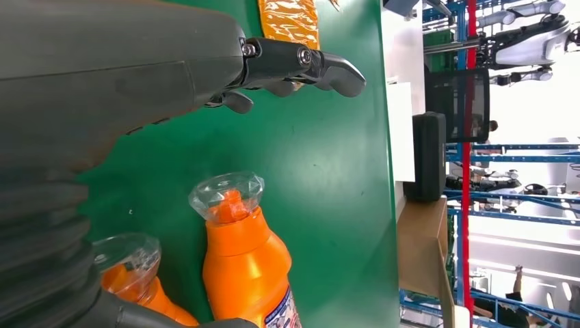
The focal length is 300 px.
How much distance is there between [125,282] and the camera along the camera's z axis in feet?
0.52

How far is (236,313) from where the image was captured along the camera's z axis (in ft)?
0.78

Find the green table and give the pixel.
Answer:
(329, 171)
